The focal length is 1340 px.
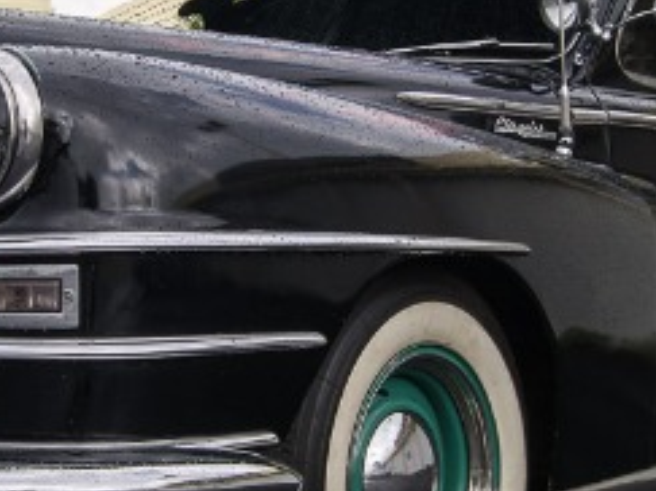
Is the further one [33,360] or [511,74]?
[511,74]

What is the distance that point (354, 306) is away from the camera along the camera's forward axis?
7.31 ft

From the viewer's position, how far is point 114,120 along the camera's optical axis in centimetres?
202

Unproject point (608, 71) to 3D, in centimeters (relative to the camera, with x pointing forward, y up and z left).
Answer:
(324, 42, -67)

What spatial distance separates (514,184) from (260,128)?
0.65 metres

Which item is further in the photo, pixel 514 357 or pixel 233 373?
pixel 514 357

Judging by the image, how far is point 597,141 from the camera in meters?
3.08

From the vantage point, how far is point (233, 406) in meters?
2.04

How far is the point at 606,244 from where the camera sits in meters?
2.84

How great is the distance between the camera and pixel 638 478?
294cm

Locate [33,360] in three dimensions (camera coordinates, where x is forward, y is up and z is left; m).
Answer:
(1.93, -0.17, 0.43)

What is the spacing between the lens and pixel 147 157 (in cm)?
200

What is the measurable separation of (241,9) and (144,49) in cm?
148

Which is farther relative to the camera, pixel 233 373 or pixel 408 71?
pixel 408 71

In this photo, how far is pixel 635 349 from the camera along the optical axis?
2.90 meters

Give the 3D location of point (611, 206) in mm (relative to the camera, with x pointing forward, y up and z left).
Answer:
(2896, 84, -600)

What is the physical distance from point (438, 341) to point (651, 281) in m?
0.78

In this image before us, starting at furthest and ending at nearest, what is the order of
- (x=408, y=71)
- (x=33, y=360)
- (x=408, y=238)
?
(x=408, y=71) → (x=408, y=238) → (x=33, y=360)

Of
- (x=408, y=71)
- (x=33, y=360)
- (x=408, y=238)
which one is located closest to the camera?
(x=33, y=360)

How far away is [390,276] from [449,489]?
477 millimetres

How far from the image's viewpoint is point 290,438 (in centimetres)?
213

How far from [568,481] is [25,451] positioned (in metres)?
1.25

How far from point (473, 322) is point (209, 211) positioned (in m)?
0.67
